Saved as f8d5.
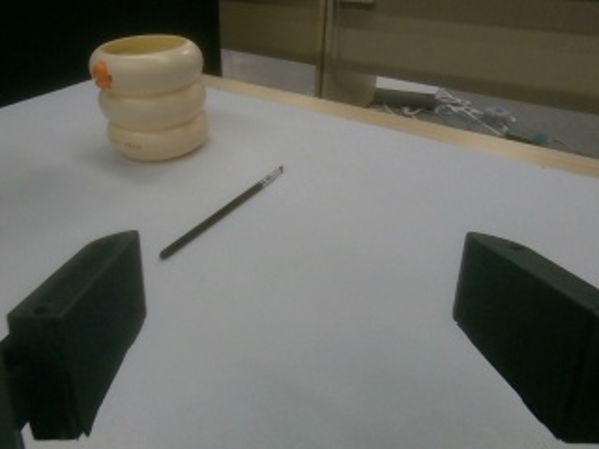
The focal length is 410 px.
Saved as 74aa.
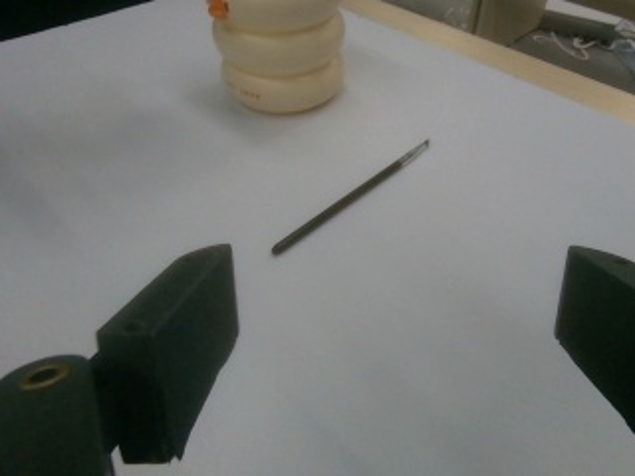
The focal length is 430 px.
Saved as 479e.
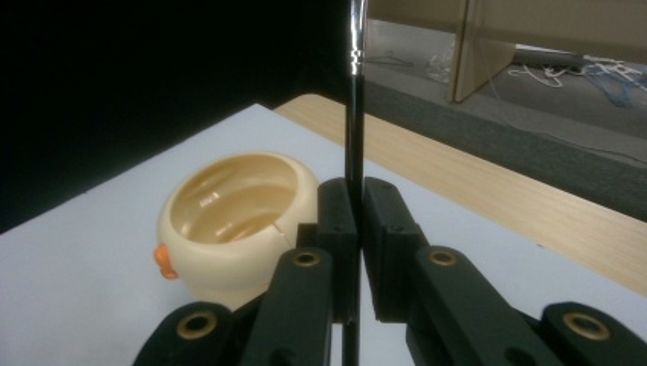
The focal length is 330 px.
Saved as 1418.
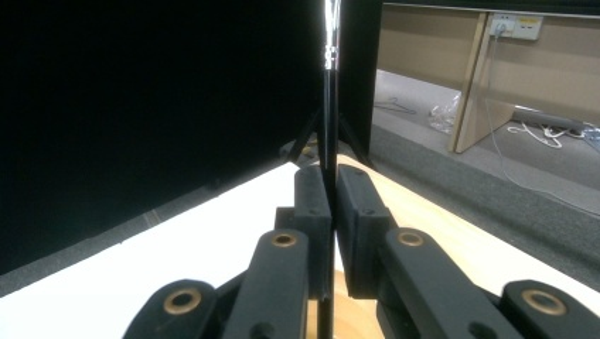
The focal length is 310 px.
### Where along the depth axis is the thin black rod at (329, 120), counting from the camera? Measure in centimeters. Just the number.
9.5

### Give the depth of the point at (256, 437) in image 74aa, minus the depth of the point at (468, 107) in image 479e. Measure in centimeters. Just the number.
-152.4

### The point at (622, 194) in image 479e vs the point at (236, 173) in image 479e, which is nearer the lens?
point at (236, 173) in image 479e

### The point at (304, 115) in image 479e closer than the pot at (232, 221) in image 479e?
nope

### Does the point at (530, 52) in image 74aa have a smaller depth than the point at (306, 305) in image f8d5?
nope

